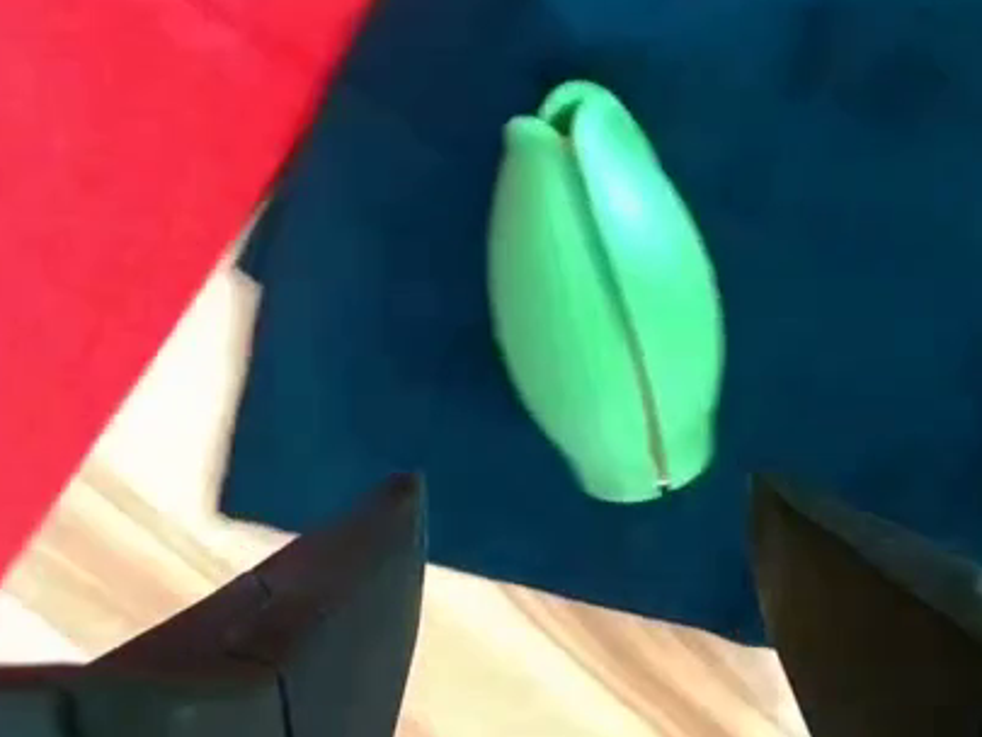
Q: How far to the side of the end effector does the navy cloth near (946, 110) lie? Reply in plain English.
A: It comes to 8.5 centimeters right.
Q: For alignment with the red cloth near (25, 95), would you move the gripper left or right? Reply in plain English.
A: Pretty sure it's left.
Q: How far does the hand have to reach forward to get level with the red cloth near (25, 95)? Reply in plain English.
A: Roughly 9.6 centimeters.
